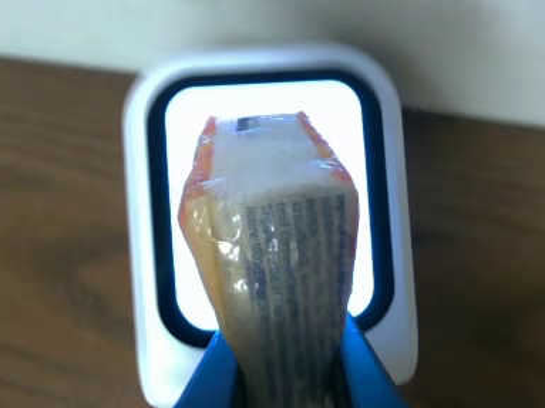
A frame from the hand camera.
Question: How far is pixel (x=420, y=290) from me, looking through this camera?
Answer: About 21 cm

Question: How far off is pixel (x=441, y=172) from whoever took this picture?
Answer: About 23 cm

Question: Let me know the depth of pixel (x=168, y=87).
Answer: About 14 cm

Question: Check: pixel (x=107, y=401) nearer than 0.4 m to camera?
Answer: Yes

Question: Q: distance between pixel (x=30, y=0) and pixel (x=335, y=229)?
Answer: About 24 cm

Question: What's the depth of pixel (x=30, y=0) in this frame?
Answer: About 24 cm

